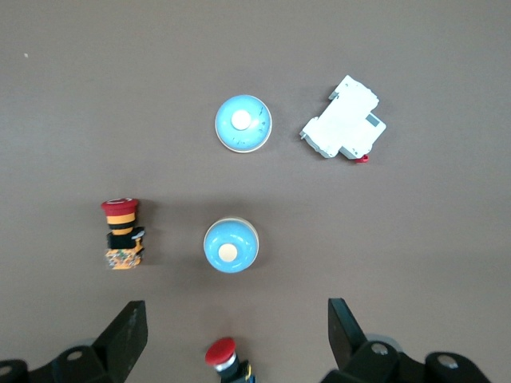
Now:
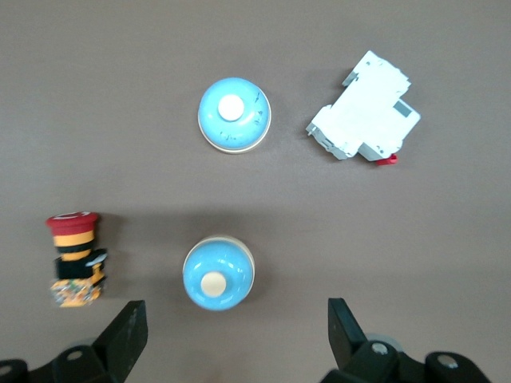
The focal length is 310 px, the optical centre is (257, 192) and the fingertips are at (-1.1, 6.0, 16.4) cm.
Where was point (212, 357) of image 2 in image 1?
[226, 309]
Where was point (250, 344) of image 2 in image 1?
[256, 300]
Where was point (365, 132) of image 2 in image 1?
[344, 138]
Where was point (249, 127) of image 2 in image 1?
[255, 134]
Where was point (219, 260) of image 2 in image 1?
[232, 235]
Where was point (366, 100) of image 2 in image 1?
[345, 113]
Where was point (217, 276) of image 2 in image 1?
[230, 247]
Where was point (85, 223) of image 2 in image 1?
[129, 206]
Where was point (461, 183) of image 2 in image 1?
[421, 177]
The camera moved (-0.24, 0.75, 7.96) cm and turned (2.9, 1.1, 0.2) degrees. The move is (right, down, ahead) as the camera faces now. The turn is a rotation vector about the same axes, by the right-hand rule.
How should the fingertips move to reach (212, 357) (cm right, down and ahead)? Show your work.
In image 1: (226, 309)
Lens distortion: small
Without the rotation = (226, 309) rotated by (-2.9, -1.1, -0.2) degrees = (220, 328)
Parallax in y = 328 − 357 = -29 px
Pixels from centre = 328 − 192 = 136 px
Depth = (focal length × move down − pixels from centre × move ahead) ÷ parallax = (310 × 0.75 − 136 × 7.96) ÷ (-29) = (232.5 − 1082.56) ÷ (-29) = -850.06 ÷ (-29) = 29.3 cm
Right of the camera ≈ -4.2 cm
Down from the camera ≈ 15.8 cm
From the fingertips = (right, down, depth) − fingertips = (-4.2, 15.8, 29.3) − (-1.1, 6.0, 16.4) = (-3.1, 9.8, 12.9) cm
Would closing now pinch that exact spot? no
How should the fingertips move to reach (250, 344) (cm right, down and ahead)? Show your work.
In image 1: (256, 300)
Lens distortion: small
Without the rotation = (256, 300) rotated by (-2.9, -1.1, -0.2) degrees = (250, 318)
Parallax in y = 318 − 344 = -26 px
Pixels from centre = 318 − 192 = 126 px
Depth = (focal length × move down − pixels from centre × move ahead) ÷ parallax = (310 × 0.75 − 126 × 7.96) ÷ (-26) = (232.5 − 1002.96) ÷ (-26) = -770.46 ÷ (-26) = 29.6 cm
Right of the camera = (x − centre x) × depth ÷ focal length = (250 − 257) × 29.6 ÷ 310 = -0.7 cm
Down from the camera = (y − centre y) × depth ÷ focal length = (344 − 192) × 29.6 ÷ 310 = 14.5 cm
From the fingertips = (right, down, depth) − fingertips = (-0.7, 14.5, 29.6) − (-1.1, 6.0, 16.4) = (0.4, 8.5, 13.2) cm
Would closing now pinch that exact spot? no
